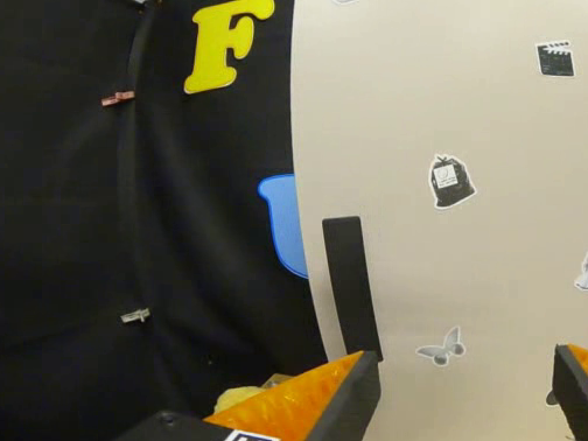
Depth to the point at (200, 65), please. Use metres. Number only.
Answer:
0.976
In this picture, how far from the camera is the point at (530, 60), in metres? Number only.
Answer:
0.262
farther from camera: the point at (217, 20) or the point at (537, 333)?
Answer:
point at (217, 20)
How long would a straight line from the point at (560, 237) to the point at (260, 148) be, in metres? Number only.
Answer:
0.761
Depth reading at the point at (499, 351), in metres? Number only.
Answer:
0.311
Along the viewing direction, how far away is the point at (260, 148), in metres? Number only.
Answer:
0.938
